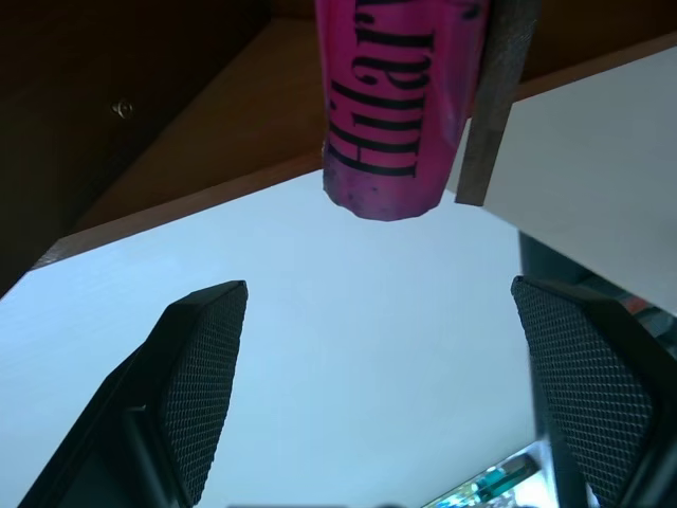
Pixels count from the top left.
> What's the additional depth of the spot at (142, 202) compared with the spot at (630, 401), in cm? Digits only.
9.0
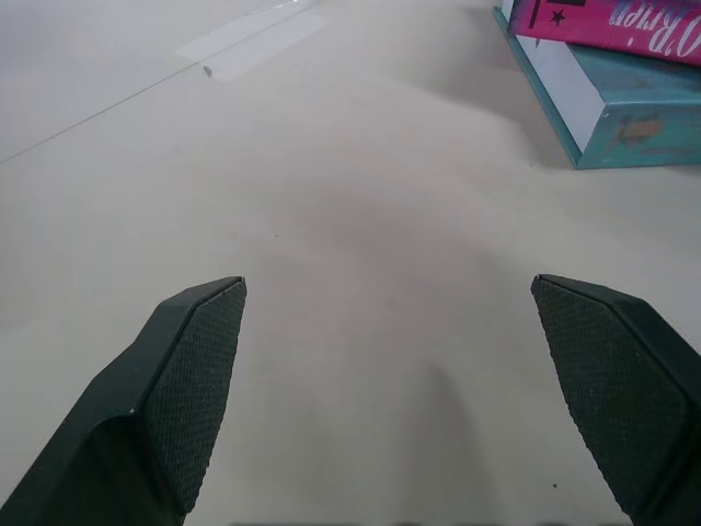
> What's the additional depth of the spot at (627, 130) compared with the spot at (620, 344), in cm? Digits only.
10.4
